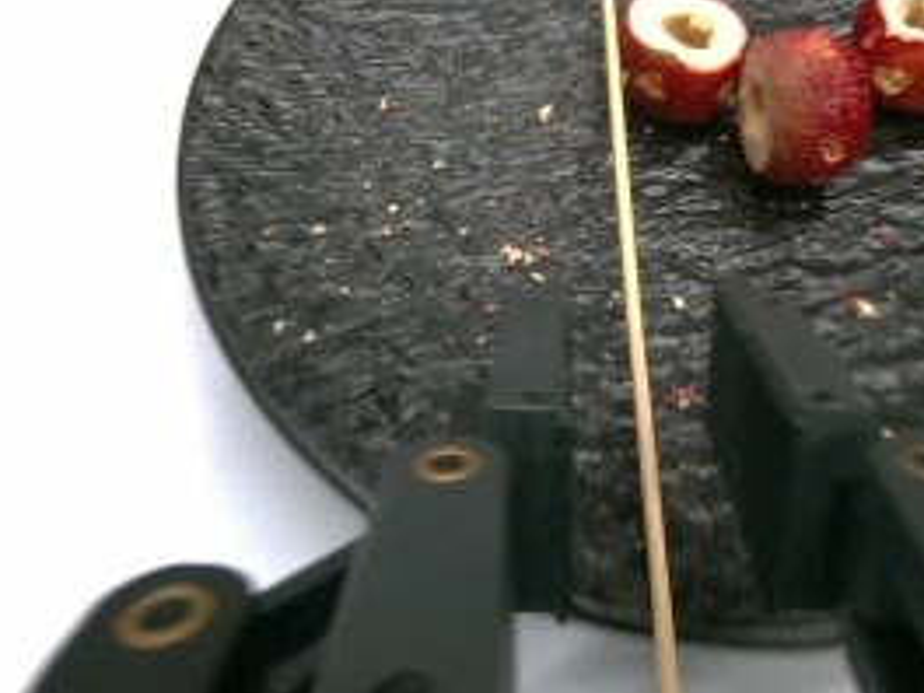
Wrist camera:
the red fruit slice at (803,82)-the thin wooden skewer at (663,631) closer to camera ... The thin wooden skewer.
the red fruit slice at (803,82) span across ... 26 millimetres.
